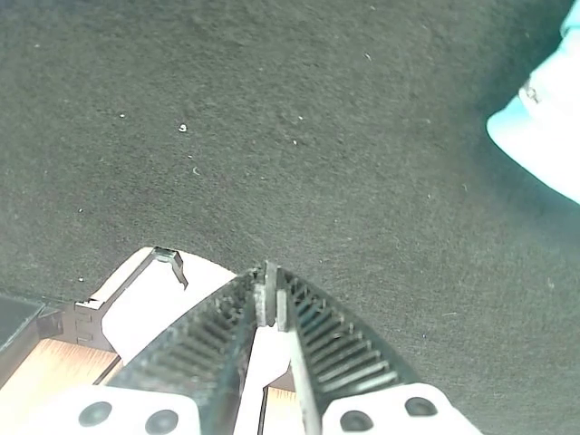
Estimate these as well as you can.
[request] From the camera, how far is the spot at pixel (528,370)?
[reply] about 251 mm
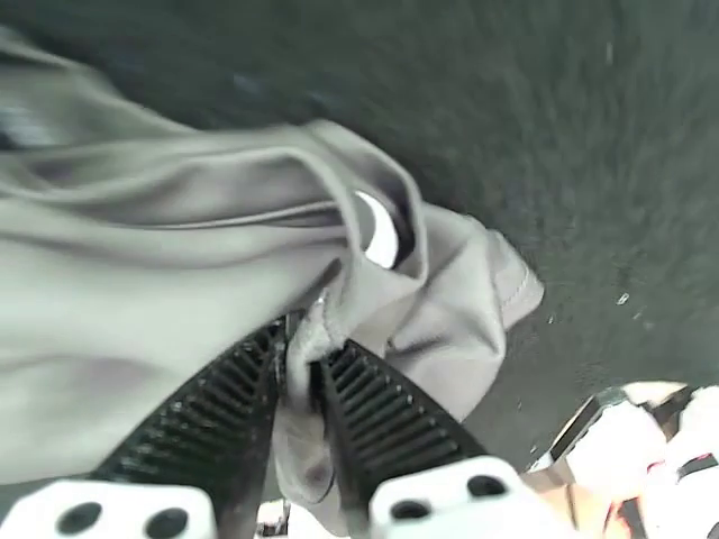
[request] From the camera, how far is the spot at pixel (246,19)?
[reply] about 119 mm
